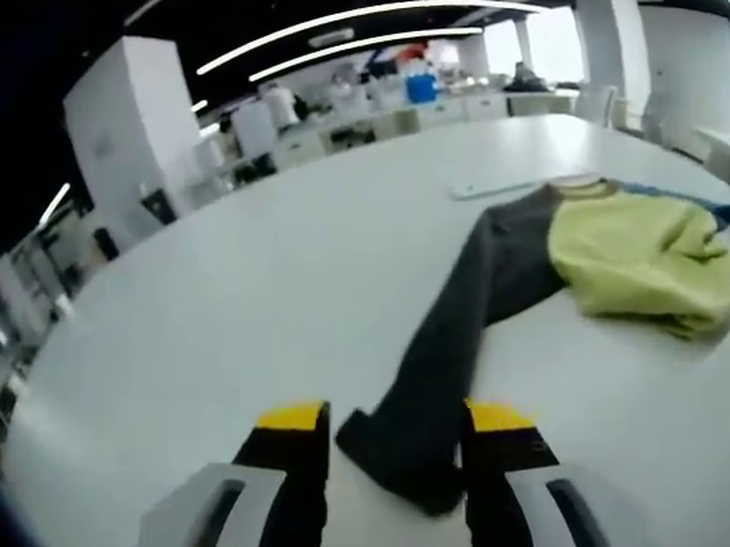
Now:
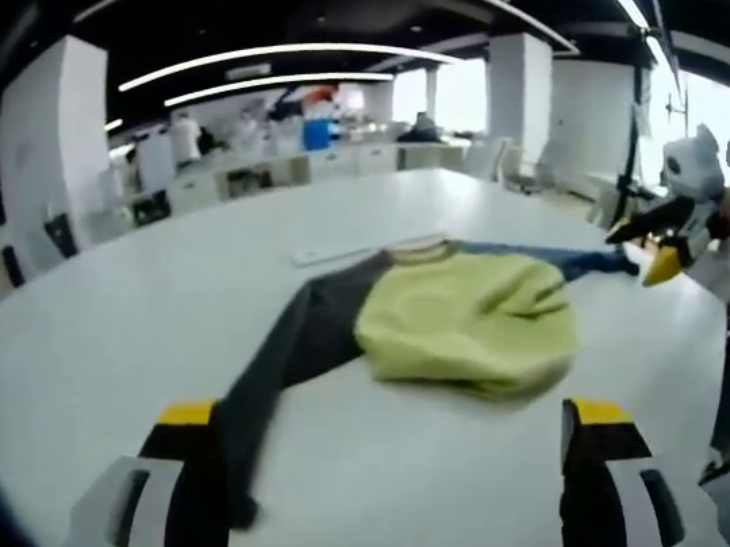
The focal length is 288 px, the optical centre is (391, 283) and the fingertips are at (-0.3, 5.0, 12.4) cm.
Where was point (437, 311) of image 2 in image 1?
[625, 244]
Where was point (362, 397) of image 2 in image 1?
[574, 333]
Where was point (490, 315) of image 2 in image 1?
[667, 254]
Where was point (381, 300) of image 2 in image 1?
[567, 232]
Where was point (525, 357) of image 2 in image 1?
[714, 296]
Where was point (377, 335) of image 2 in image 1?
[584, 264]
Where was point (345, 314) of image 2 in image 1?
[531, 245]
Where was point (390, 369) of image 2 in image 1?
[603, 300]
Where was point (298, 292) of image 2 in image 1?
[477, 221]
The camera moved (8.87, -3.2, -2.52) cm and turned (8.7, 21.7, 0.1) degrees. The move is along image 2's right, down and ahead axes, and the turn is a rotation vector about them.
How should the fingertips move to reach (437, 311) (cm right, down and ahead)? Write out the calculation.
In image 1: (625, 244)
Lens distortion: too large to triangulate
Depth ≈ 33.2 cm
Right of the camera = (x - centre x) · depth / focal length = (437 - 391) · 33.2 / 288 = 5.3 cm
Down from the camera = (y - centre y) · depth / focal length = (311 - 283) · 33.2 / 288 = 3.2 cm
From the fingertips = (right, down, depth) - fingertips = (5.3, 3.2, 33.2) - (-0.3, 5.0, 12.4) = (5.6, -1.8, 20.8) cm
Between the fingers? no
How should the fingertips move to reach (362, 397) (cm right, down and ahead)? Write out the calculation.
In image 1: (574, 333)
Lens distortion: too large to triangulate
Depth ≈ 23.6 cm
Right of the camera ≈ -2.5 cm
Down from the camera ≈ 10.0 cm
From the fingertips = (right, down, depth) - fingertips = (-2.5, 10.0, 23.6) - (-0.3, 5.0, 12.4) = (-2.2, 5.0, 11.2) cm
Between the fingers? no
